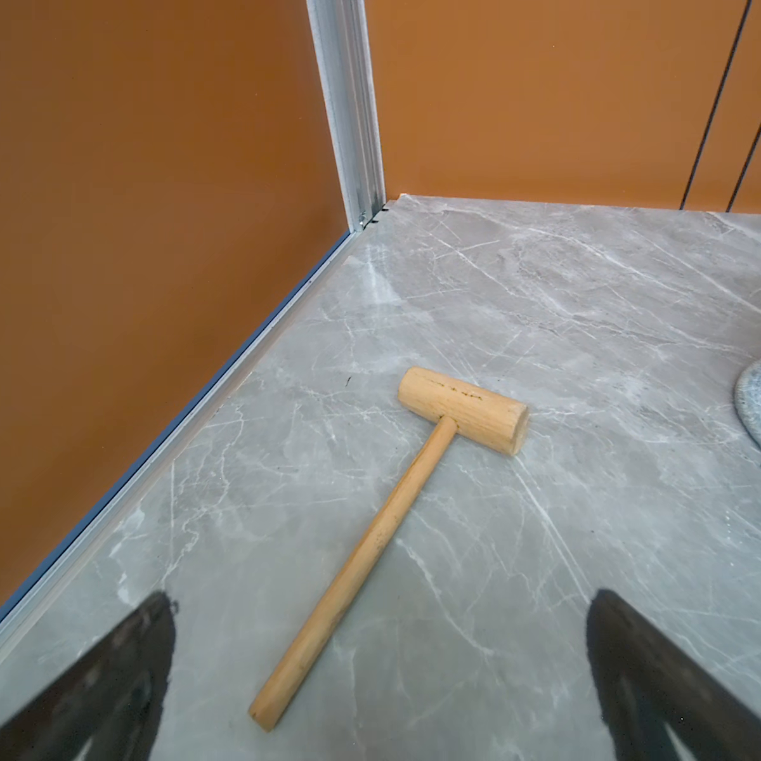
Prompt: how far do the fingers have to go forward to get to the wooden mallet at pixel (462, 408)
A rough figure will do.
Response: 5 inches

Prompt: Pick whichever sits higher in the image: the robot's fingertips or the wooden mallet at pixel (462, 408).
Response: the wooden mallet at pixel (462, 408)

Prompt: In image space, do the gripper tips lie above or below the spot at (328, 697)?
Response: above

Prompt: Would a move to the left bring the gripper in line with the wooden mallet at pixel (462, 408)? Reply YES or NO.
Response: NO

